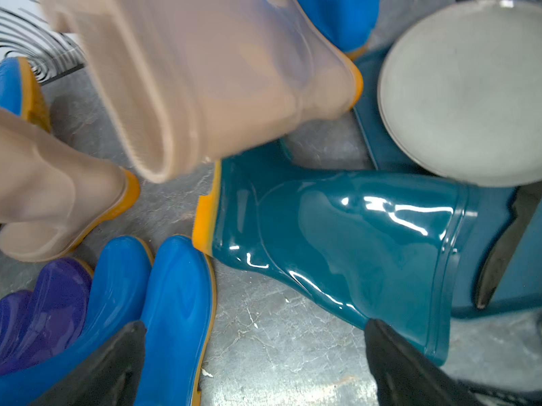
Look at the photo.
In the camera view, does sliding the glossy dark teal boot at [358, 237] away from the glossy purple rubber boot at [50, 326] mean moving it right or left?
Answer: right
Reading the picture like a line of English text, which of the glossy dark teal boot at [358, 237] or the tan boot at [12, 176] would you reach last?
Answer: the glossy dark teal boot
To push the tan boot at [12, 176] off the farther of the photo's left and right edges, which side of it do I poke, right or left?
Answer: left
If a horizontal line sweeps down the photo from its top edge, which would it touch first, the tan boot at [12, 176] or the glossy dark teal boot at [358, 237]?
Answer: the tan boot
